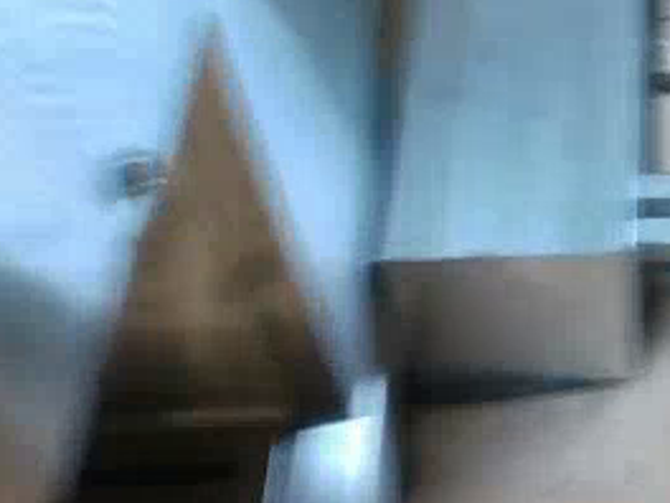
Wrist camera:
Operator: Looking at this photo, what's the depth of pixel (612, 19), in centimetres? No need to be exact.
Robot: approximately 52 cm
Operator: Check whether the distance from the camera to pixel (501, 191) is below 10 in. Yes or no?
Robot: no
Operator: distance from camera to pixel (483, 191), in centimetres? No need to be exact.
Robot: approximately 49 cm
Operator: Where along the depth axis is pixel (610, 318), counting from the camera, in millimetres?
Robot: approximately 501 mm
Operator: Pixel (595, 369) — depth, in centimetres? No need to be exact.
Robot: approximately 53 cm
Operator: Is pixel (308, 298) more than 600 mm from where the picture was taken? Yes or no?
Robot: no
